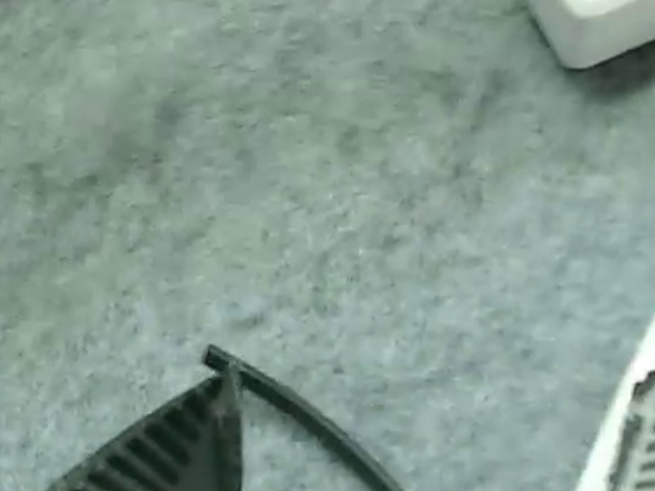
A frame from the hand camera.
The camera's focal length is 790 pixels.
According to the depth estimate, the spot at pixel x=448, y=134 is 17.7cm from the camera.
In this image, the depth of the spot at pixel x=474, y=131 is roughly 17.5cm.
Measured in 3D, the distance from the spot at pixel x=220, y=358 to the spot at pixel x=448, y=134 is 7.0cm.
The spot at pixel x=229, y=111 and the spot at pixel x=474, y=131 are 6.0cm apart.
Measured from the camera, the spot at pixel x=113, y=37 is 21.8cm away.
